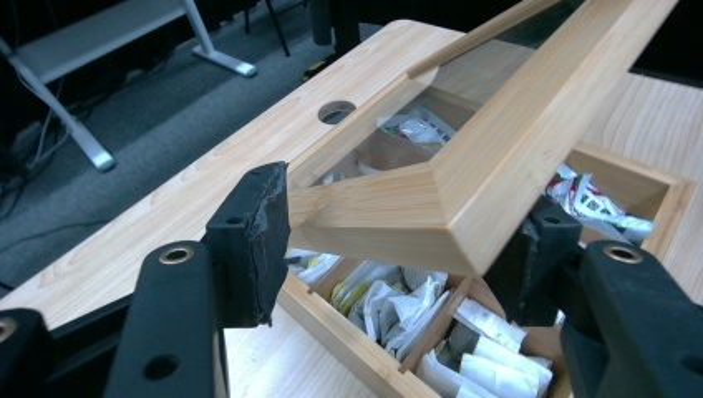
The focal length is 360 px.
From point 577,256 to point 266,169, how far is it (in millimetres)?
84

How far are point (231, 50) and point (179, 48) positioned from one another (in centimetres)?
34.9

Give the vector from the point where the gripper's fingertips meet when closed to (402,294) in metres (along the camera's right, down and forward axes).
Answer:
(0.023, 0.059, 0.119)

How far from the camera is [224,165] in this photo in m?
0.417

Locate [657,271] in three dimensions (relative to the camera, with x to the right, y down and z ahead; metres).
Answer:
(0.056, 0.013, 0.066)

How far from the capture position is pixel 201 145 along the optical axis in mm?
1510

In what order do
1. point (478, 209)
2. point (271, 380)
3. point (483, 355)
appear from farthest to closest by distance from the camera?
point (271, 380), point (483, 355), point (478, 209)

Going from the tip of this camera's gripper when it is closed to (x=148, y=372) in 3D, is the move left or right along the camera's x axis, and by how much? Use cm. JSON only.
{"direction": "left", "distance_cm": 3.8}

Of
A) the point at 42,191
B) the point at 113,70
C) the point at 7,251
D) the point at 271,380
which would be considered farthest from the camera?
the point at 113,70

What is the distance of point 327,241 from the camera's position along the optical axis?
12.9cm

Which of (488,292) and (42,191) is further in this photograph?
(42,191)

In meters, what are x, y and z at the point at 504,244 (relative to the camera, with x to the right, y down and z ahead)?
(0.032, 0.009, 0.075)

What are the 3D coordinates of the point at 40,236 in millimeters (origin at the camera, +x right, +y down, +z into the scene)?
(-1117, 133, 1282)

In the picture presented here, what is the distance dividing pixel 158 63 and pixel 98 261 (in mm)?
2039

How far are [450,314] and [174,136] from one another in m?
1.619

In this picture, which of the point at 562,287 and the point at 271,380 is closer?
the point at 562,287

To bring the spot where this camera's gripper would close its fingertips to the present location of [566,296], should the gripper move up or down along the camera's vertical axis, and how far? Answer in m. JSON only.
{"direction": "down", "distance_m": 0.019}

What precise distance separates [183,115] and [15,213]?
73.6 cm

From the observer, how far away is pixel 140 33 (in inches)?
67.10

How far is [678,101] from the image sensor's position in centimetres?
39.4

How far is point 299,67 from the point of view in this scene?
5.941 ft

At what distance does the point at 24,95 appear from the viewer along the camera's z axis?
161.7cm

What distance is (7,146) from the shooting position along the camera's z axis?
1614 millimetres

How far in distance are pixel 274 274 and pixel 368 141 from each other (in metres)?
0.234

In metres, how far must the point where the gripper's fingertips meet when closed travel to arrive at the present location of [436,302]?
0.130

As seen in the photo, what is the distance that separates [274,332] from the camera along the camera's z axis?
0.927 ft

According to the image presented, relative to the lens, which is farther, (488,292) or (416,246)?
(488,292)
